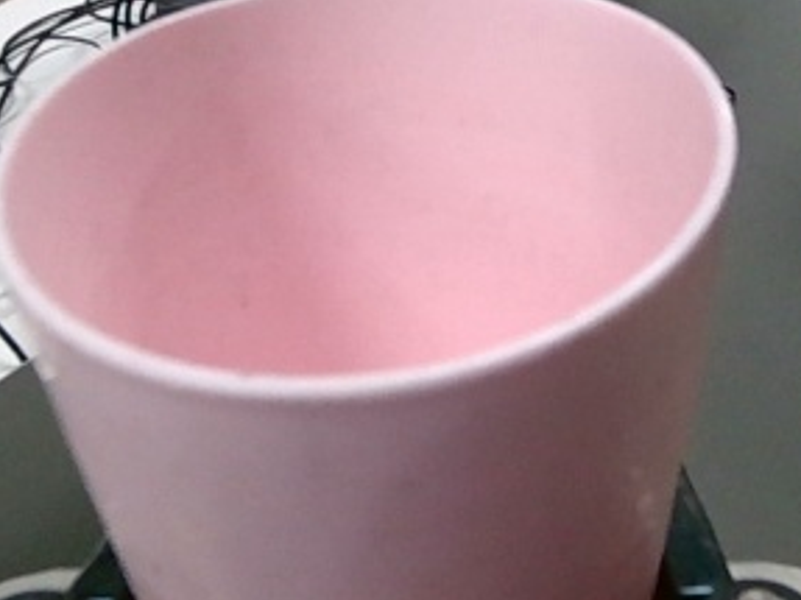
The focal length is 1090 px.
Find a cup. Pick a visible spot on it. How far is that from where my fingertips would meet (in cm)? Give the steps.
Where the fingertips would meet: pixel (426, 552), depth: about 16.4 cm
Cup: pixel (358, 249), depth: about 14.6 cm
Ahead = object depth - fingertip depth = 14.6 - 16.4 = -1.8 cm
Right of the fingertips: about -0.8 cm
Down from the fingertips: about -4.8 cm
Straight-line distance = sqrt(ahead^2 + right^2 + down^2) = sqrt((-1.8)^2 + (-0.8)^2 + (-4.8)^2) = 5.2 cm
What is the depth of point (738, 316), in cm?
78.6
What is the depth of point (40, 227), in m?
0.099
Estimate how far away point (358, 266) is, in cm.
14.7
